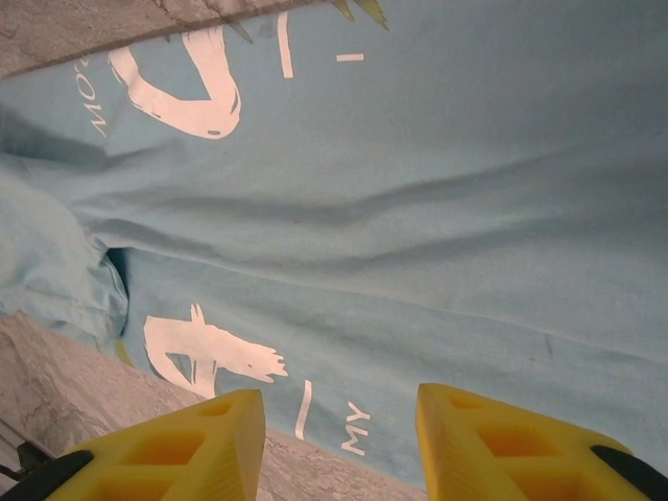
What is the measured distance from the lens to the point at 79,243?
0.970 ft

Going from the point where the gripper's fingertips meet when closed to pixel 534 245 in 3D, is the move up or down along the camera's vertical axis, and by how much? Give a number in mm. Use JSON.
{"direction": "up", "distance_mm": 37}

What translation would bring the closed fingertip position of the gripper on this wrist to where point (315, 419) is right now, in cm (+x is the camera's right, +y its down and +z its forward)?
(-1.2, 5.6, 12.8)

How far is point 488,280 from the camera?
15.8cm

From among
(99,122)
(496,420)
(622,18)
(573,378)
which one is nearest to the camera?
(496,420)

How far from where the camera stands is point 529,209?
0.477 feet

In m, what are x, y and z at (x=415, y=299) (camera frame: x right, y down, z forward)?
(0.035, 0.021, 0.176)

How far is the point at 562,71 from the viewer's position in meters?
0.132

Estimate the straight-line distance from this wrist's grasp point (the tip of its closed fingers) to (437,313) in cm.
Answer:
9.0

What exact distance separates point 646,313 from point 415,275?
3.16 inches

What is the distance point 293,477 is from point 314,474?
0.058 feet

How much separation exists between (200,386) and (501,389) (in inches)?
7.48

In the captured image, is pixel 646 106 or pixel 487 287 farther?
pixel 487 287

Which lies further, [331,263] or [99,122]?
[99,122]

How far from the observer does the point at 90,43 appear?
26.2cm

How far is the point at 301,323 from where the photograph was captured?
21.3 centimetres

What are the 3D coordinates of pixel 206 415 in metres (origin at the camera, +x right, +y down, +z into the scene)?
(-0.025, 0.031, 0.077)

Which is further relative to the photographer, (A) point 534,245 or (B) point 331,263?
(B) point 331,263

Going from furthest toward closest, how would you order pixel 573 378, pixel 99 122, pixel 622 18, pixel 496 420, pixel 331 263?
pixel 99 122, pixel 331 263, pixel 573 378, pixel 622 18, pixel 496 420

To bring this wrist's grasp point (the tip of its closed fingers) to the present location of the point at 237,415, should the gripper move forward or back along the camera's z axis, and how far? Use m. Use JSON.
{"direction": "back", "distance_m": 0.017}

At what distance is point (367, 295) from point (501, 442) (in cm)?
11.8

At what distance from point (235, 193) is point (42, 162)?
0.171 metres

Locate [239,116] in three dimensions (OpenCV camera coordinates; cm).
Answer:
(-4.9, -6.9, 20.7)

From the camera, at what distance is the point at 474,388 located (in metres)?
0.170

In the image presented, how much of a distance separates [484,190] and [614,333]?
66 millimetres

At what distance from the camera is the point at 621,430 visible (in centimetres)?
14.4

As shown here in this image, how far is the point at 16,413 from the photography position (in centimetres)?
48.2
